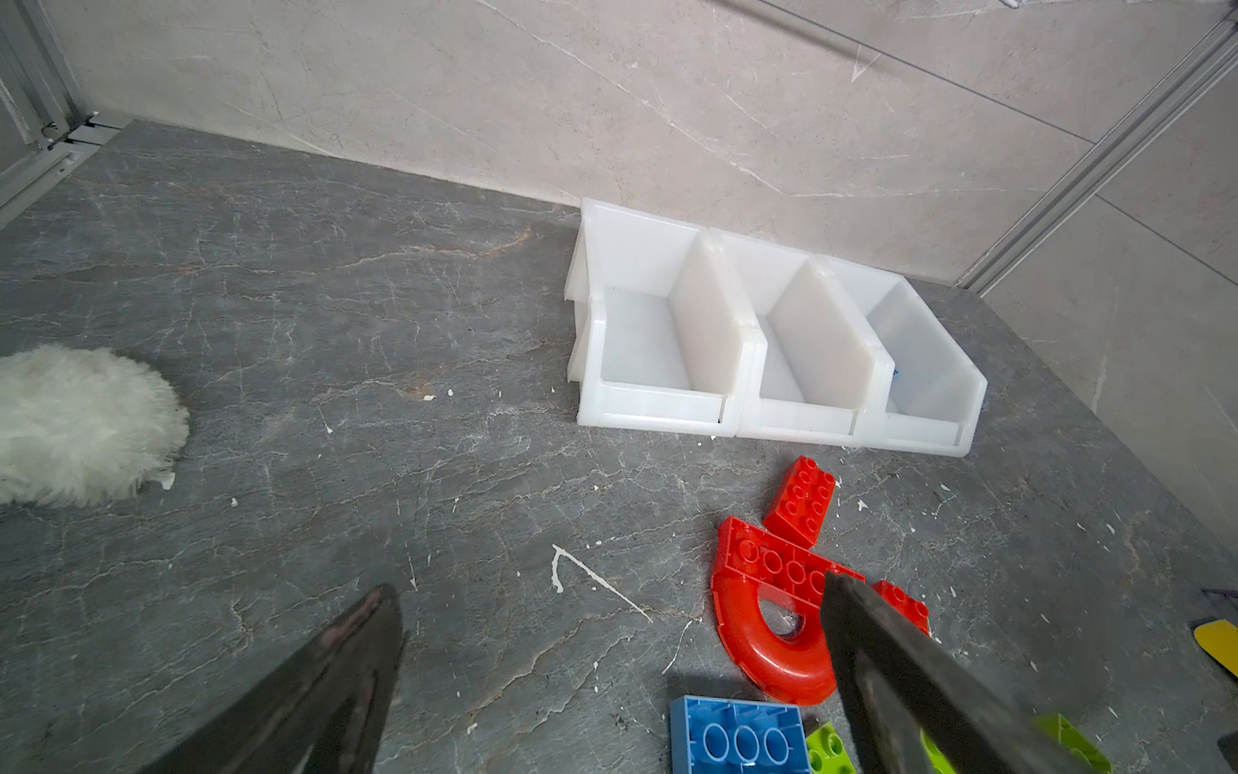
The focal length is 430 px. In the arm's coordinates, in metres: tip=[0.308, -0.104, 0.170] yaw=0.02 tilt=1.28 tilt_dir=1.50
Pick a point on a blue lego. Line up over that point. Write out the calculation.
Blue lego: pixel (728, 737)
Where the gripper would land: (520, 740)
Error right in the picture ≈ 0.098 m
Error up in the picture ≈ 0.001 m
Picture right, in the arm's axes = (cos(yaw), sin(yaw)) = (cos(0.02), sin(0.02)) = (1.000, 0.020)
Picture up, in the arm's axes = (-sin(yaw), cos(yaw)) = (-0.020, 1.000)
Move = error right × picture right + error up × picture up = 0.098 × (1.000, 0.020) + 0.001 × (-0.020, 1.000) = (0.098, 0.003) m
New position = tip + move = (0.308, -0.104) + (0.098, 0.003) = (0.406, -0.101) m
Distance to move = √(0.098² + 0.003²) = 0.098 m
Lined up already (within 0.02 m)? 0.098 ≥ 0.02, so no
